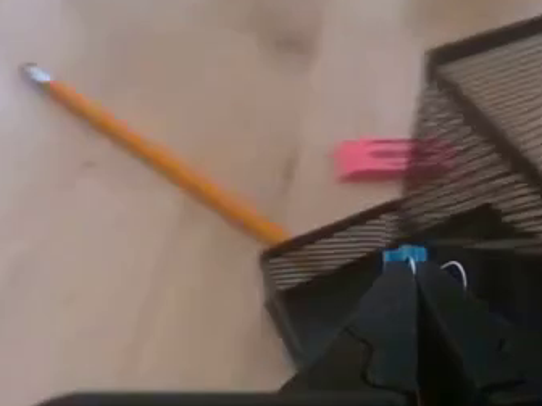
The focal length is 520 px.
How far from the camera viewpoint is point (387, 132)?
246 millimetres

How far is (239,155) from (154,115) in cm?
4.9

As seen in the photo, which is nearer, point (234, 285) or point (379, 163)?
point (234, 285)

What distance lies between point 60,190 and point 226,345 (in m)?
0.101

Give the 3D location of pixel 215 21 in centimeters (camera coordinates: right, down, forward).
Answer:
(-3.0, -10.2, 30.4)

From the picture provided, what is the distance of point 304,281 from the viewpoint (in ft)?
0.622

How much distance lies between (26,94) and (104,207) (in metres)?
0.084

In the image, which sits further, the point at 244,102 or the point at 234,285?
the point at 244,102

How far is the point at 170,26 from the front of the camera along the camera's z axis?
11.88 inches

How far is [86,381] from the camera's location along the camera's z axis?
18.4cm

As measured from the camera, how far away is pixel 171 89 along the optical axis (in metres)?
0.270

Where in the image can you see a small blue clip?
(405, 255)

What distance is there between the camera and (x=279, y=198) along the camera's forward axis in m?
0.226

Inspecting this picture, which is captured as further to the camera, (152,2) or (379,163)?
(152,2)

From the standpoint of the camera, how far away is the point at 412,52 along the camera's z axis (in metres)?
0.283

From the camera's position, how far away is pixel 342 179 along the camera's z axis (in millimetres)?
230

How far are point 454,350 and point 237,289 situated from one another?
5.49 inches

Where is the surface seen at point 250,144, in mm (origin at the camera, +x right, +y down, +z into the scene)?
(-8, -27, 245)
